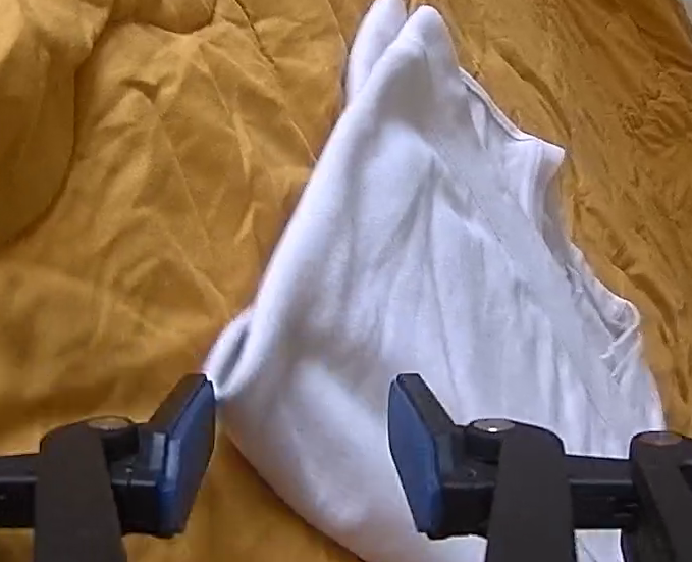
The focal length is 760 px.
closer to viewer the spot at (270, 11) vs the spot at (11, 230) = the spot at (11, 230)
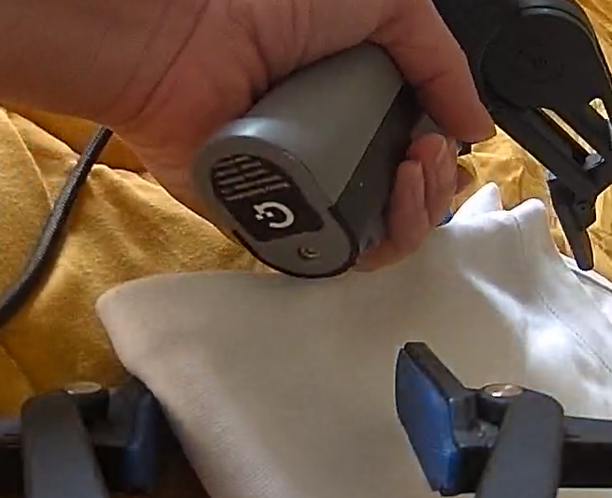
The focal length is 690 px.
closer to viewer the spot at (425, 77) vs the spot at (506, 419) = the spot at (506, 419)
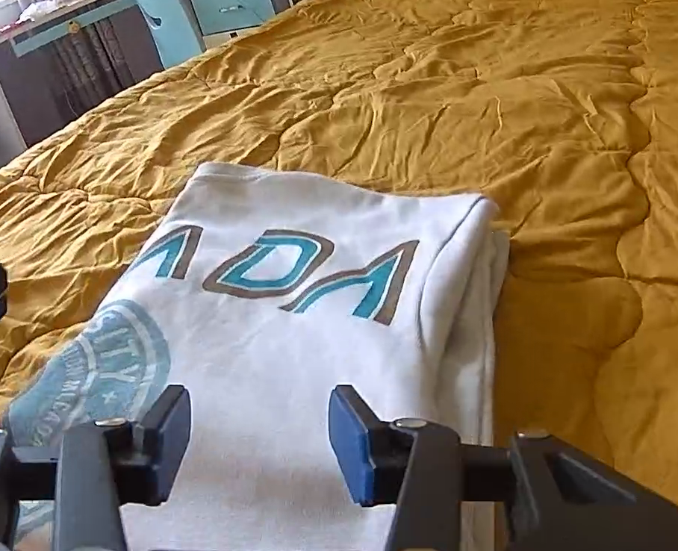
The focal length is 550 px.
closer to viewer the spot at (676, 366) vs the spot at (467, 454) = the spot at (467, 454)
